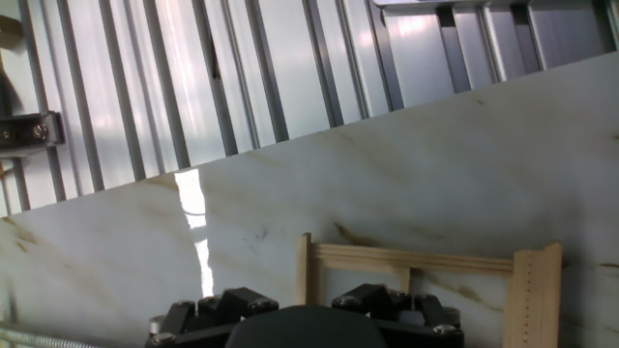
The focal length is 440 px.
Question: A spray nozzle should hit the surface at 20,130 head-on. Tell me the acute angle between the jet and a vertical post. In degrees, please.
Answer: 51

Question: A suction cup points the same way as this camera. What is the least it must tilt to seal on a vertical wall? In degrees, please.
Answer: 72

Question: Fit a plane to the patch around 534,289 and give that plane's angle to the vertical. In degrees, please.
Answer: 63

